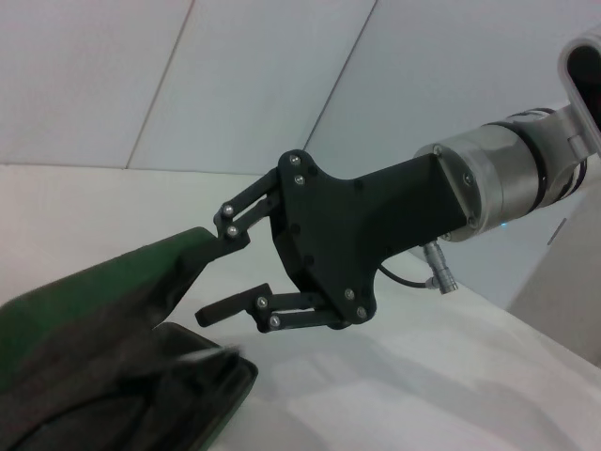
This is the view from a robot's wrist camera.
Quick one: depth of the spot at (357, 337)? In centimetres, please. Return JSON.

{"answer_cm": 48.8}

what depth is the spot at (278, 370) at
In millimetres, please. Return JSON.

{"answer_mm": 382}

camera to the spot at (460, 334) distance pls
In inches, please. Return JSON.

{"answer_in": 24.6}

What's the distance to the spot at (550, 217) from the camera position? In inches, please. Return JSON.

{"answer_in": 30.2}

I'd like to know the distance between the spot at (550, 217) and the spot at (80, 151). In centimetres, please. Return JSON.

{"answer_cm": 59.1}

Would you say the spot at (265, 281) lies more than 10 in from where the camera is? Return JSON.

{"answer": true}

